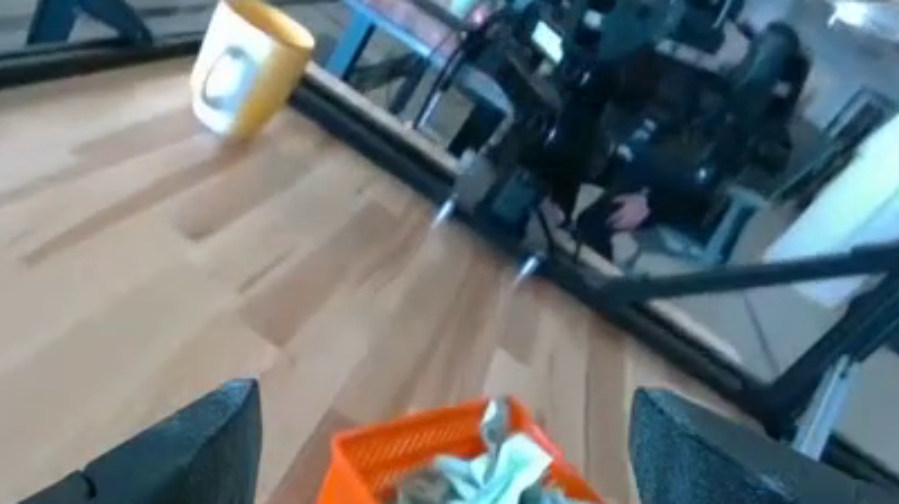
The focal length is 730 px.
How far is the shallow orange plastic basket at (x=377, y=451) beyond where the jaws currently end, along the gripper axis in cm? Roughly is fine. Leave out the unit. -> 22
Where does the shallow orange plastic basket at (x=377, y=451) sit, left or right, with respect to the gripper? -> left
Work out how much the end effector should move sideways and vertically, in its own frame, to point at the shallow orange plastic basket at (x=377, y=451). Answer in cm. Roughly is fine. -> left 2, down 14
